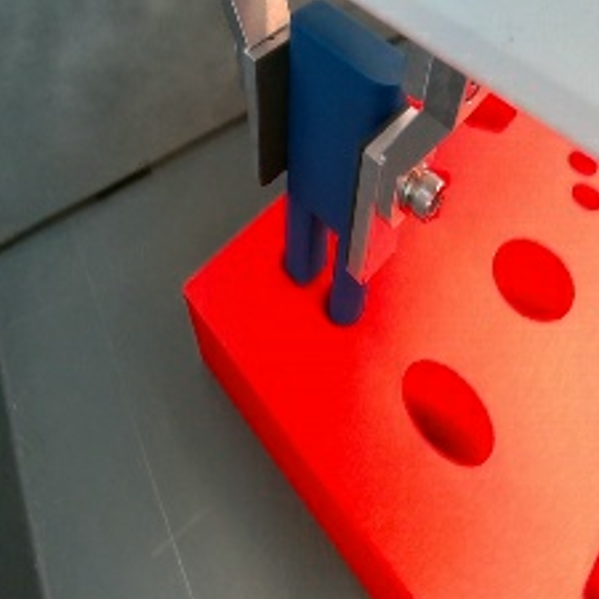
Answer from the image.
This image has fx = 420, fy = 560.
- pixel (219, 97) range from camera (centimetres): 30
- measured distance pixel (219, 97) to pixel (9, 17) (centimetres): 13
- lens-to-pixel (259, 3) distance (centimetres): 12
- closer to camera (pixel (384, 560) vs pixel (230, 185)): pixel (384, 560)
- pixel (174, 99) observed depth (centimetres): 28
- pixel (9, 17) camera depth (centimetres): 24
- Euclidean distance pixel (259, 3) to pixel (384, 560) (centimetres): 14
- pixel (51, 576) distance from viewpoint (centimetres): 18
